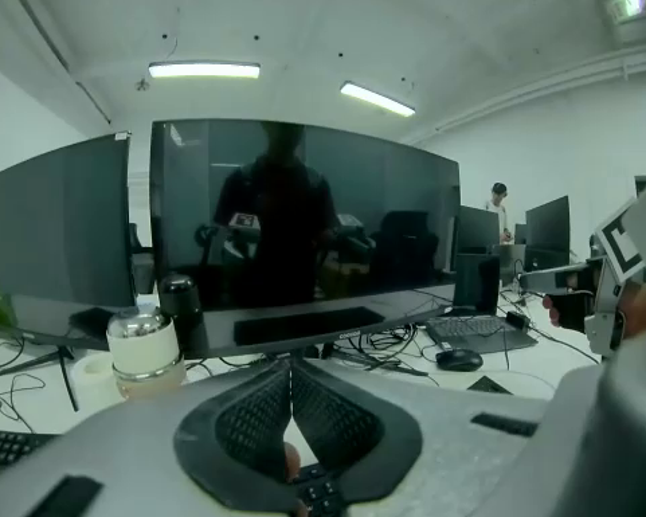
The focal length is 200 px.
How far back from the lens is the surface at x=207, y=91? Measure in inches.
88.1
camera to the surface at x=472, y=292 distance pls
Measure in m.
0.665
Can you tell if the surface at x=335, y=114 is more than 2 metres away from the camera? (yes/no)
yes
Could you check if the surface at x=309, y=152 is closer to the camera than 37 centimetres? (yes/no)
yes
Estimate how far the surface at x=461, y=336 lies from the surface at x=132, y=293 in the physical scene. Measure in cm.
77.1
